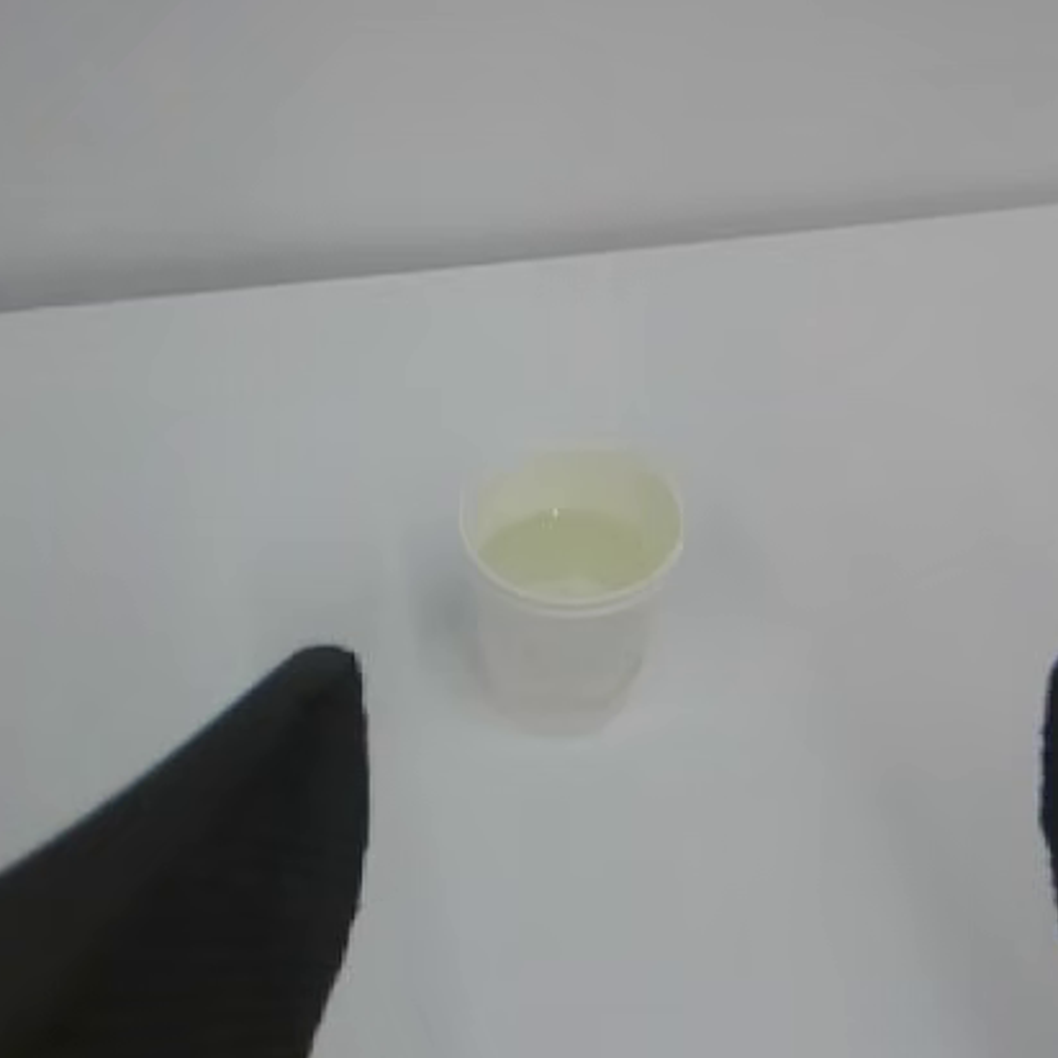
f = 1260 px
Measure longest side of the cup located at <571, 537>. Measure in centimetres.
9.7 centimeters
